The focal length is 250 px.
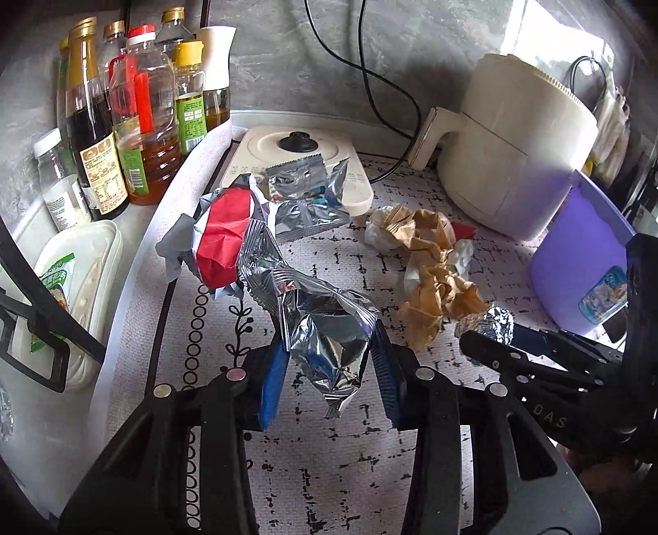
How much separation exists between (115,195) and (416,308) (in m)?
0.34

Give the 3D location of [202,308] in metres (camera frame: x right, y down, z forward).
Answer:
(-0.099, 0.035, 0.180)

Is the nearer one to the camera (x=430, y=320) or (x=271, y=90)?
(x=430, y=320)

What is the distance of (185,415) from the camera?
6.2cm

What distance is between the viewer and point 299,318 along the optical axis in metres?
0.10

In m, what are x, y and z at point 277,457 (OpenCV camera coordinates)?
(-0.031, 0.120, 0.121)

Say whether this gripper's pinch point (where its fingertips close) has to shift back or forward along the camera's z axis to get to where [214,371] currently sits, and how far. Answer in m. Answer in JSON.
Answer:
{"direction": "forward", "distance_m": 0.020}

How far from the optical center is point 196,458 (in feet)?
0.35

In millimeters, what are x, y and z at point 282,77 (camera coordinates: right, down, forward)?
(-75, -304, 326)

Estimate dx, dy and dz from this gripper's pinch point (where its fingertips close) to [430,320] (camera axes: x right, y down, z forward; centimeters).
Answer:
(7.4, 0.6, 3.8)

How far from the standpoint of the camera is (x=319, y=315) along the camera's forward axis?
0.338 feet

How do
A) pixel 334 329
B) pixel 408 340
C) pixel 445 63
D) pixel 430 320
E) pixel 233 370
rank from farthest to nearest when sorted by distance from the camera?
pixel 445 63 > pixel 408 340 > pixel 430 320 > pixel 334 329 > pixel 233 370

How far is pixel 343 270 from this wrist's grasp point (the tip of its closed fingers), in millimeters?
105

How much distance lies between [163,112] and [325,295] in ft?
0.87

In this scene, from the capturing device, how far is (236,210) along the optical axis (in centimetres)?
10.6

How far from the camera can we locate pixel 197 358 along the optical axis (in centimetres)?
15.3

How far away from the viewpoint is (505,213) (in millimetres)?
290

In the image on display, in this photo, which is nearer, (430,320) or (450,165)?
(430,320)

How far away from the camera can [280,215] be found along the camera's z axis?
22.2cm

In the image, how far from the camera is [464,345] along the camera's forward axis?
0.15 meters

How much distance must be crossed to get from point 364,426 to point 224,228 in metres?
0.15

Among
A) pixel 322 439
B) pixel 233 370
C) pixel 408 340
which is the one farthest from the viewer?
pixel 408 340

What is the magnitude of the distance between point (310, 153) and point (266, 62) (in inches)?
7.43

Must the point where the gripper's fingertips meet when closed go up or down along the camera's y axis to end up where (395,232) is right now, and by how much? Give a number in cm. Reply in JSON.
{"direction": "up", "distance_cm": 6.0}

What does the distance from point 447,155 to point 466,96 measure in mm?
112

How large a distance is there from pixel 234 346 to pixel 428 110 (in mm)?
478
